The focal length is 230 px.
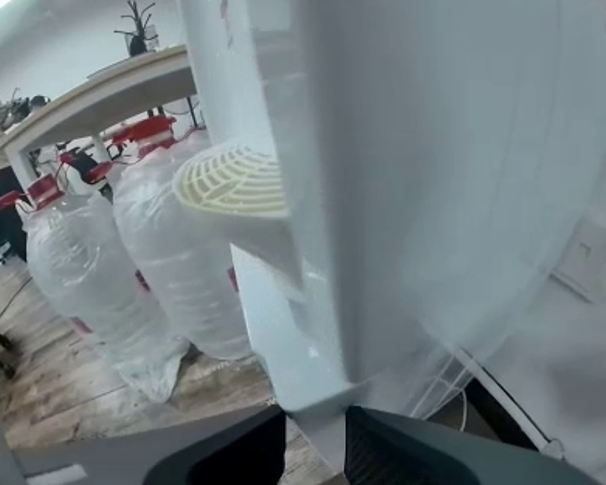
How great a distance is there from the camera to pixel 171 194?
335 millimetres

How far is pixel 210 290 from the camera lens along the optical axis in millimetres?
413

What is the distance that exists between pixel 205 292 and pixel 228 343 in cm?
15.4

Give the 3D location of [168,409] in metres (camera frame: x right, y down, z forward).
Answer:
(-0.330, 0.373, 0.417)

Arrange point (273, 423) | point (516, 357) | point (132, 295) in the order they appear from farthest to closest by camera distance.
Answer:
1. point (132, 295)
2. point (516, 357)
3. point (273, 423)

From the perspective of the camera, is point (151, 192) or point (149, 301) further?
point (149, 301)

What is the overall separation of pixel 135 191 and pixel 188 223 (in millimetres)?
99

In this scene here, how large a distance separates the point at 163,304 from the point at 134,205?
210mm

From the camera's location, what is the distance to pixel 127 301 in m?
0.433

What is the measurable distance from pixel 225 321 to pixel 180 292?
11.3 cm

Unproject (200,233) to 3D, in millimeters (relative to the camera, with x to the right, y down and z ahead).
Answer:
(-162, -19, 364)

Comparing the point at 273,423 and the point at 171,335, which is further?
the point at 171,335

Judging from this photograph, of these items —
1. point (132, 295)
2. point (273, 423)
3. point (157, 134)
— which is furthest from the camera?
point (132, 295)

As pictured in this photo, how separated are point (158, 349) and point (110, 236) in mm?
295

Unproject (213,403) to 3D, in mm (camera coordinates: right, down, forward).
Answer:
(-211, 349, 424)

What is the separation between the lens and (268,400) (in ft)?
1.366

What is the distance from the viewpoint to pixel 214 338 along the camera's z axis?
0.473 metres

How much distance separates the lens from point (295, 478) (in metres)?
0.278

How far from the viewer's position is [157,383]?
0.467 metres

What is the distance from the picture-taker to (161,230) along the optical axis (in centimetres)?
34.1

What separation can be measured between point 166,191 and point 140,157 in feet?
0.273

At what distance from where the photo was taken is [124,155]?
383 millimetres

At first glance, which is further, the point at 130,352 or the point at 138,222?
the point at 130,352
